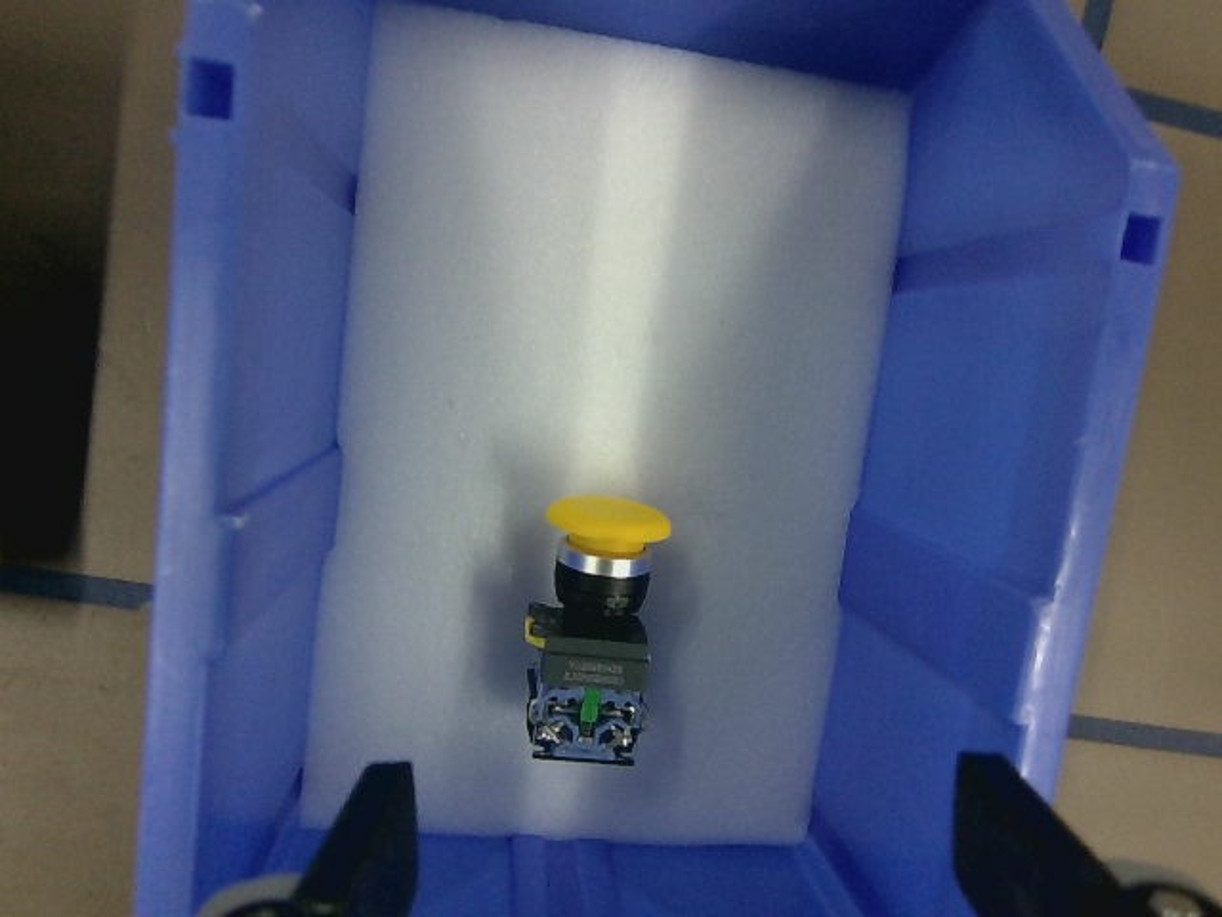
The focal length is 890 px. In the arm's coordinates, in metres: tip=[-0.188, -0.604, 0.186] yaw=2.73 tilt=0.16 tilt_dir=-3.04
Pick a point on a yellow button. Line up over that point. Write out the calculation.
Yellow button: at (602, 619)
Spot straight below the gripper: (604, 638)
Offset right in the image ≈ 0.000 m
Offset up in the image ≈ 0.005 m
Image right, in the arm's axes = (cos(yaw), sin(yaw)) = (cos(2.73), sin(2.73)) = (-0.916, 0.400)
Image up, in the arm's axes = (-sin(yaw), cos(yaw)) = (-0.400, -0.916)
Move = offset right × image right + offset up × image up = 0.000 × (-0.916, 0.400) + 0.005 × (-0.400, -0.916) = (-0.002, -0.005) m
Target = tip + move = (-0.188, -0.604) + (-0.002, -0.005) = (-0.190, -0.609) m
Distance to move = √((-0.002)² + (-0.005)²) = 0.005 m
Lined up to begin with (within 0.02 m)? 0.005 < 0.02, so yes
